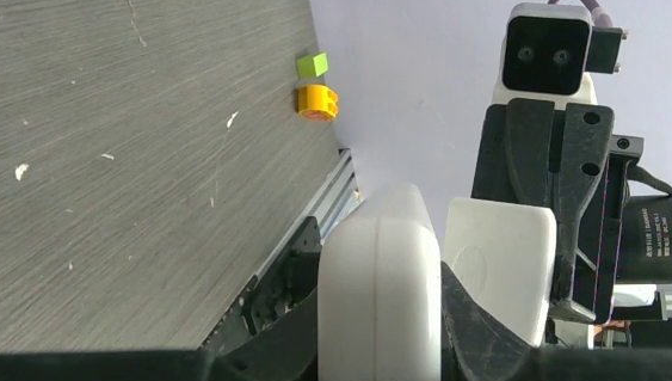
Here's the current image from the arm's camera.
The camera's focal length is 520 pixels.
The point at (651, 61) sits 26.3 inches from the camera.
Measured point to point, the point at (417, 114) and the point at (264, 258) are 14.0 inches apart.
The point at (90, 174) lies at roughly 13.7 inches from the camera.
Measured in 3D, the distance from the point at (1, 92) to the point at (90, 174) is 2.8 inches.
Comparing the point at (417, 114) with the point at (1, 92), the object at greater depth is the point at (417, 114).
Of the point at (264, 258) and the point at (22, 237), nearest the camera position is the point at (22, 237).
